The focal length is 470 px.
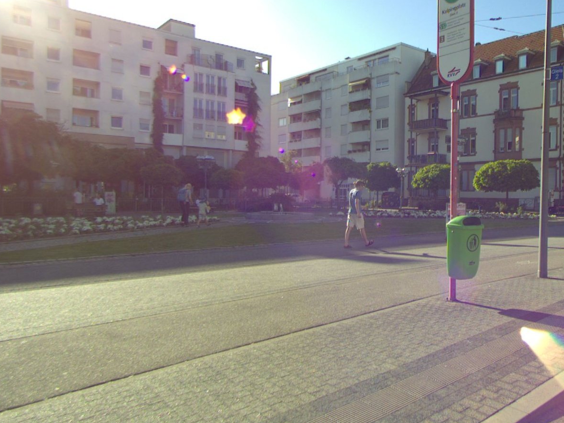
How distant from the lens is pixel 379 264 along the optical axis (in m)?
9.23

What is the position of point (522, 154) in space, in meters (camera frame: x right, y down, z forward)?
(23.81, -5.39, 44.00)

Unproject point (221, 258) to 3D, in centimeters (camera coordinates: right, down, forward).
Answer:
(-133, 101, 1108)

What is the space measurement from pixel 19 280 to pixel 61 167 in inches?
1029

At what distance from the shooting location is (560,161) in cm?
4095

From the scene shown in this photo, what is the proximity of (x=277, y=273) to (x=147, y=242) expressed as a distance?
6.20 metres

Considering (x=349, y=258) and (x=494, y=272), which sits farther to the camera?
(x=349, y=258)

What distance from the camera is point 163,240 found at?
14377 mm

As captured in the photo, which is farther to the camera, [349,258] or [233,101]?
[233,101]

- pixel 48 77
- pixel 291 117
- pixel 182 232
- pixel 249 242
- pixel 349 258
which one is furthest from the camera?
pixel 291 117

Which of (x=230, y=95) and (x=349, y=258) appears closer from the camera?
(x=349, y=258)

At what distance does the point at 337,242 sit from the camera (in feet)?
46.2

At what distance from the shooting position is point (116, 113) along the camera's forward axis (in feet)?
167

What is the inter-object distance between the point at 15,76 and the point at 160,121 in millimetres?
13286

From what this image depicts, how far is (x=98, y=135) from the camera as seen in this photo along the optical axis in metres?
50.2

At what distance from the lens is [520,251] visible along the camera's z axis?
10.8 metres

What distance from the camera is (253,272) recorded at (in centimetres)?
885

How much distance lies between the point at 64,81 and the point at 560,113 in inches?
1859

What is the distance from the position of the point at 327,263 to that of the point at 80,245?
6.79 metres

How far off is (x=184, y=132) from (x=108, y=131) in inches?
297

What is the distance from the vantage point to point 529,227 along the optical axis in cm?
2028

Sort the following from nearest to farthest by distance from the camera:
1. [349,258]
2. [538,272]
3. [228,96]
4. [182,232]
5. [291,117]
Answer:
[538,272] < [349,258] < [182,232] < [228,96] < [291,117]

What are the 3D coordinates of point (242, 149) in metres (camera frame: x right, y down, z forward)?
(-4.68, -7.35, 59.23)
